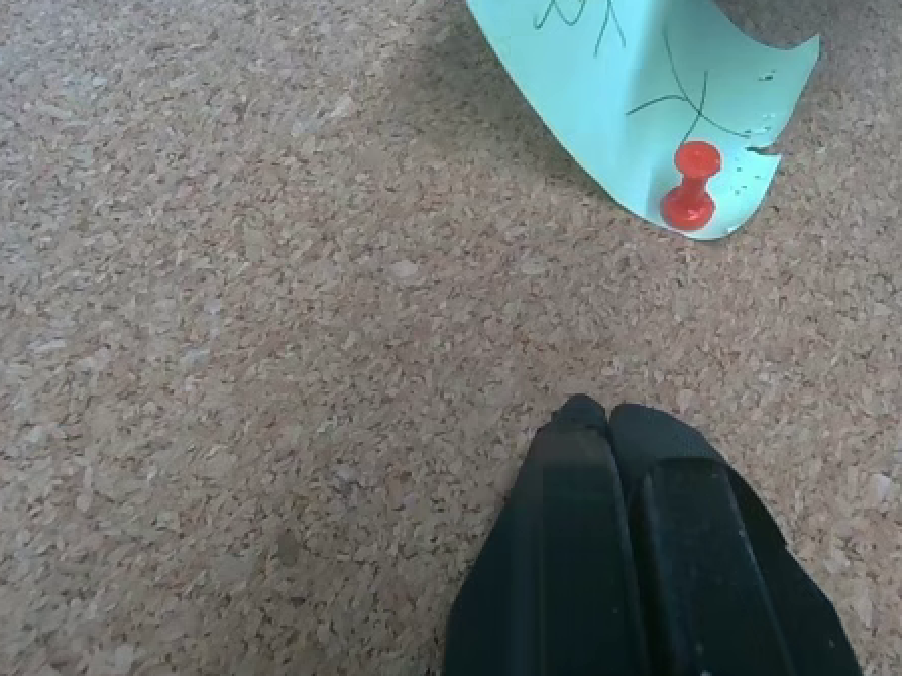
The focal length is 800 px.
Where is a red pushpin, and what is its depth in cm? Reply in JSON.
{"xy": [689, 206], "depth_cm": 12.3}
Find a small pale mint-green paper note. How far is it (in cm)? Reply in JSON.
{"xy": [616, 47], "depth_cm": 13.1}
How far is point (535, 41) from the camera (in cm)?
11.6
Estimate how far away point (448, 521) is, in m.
0.099
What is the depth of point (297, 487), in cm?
10.0
